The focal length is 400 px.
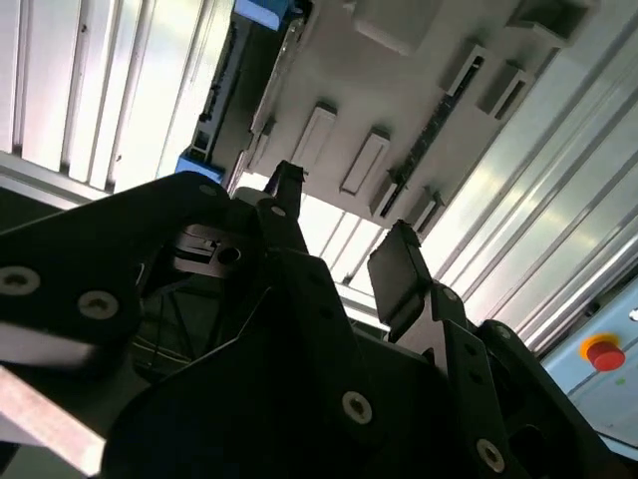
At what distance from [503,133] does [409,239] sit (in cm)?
22.7

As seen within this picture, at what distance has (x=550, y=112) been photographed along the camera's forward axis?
1.016ft

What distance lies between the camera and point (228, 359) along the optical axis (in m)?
0.071

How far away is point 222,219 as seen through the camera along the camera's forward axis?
0.103m

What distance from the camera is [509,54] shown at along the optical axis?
0.282 metres

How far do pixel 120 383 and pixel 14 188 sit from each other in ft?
1.250

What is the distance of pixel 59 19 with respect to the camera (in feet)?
0.930

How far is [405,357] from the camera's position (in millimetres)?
90

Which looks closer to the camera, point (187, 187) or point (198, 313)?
point (187, 187)

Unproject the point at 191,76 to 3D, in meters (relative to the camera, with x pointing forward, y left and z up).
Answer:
(0.302, 0.096, 0.124)

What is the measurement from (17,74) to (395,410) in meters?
0.373

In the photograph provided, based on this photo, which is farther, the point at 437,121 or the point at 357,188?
the point at 357,188

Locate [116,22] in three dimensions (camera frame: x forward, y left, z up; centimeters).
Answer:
(28.4, 14.6, 15.6)

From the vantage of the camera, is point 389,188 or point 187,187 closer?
point 187,187

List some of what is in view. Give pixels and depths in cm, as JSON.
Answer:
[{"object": "disk", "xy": [224, 100], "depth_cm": 16.1}, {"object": "slatted metal table", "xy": [91, 81], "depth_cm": 30.5}, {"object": "grey fixture tray", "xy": [399, 90], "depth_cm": 29.6}]

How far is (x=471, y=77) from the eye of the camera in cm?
26.7

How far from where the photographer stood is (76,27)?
28.6 centimetres

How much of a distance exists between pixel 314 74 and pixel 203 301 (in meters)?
1.234
